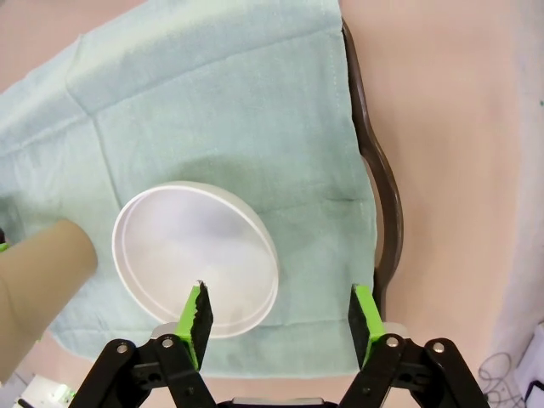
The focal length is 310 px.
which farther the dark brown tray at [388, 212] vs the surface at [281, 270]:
the surface at [281, 270]
